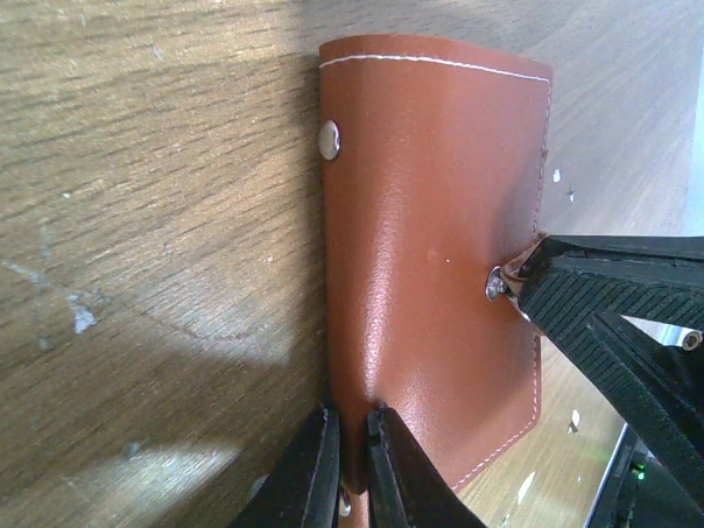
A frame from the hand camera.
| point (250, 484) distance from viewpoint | 8cm |
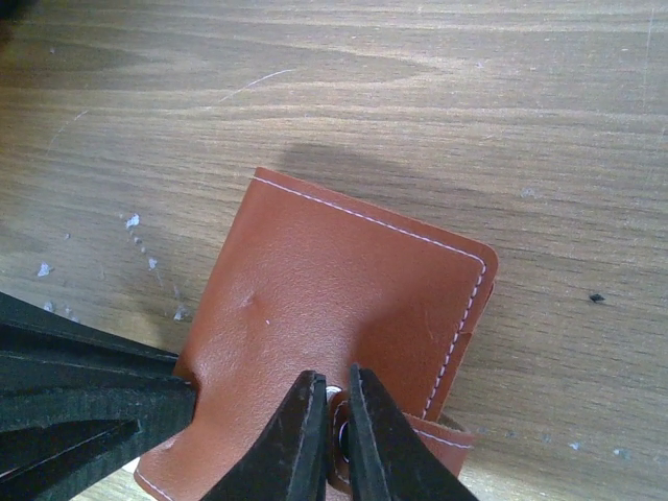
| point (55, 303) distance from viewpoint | 16cm |
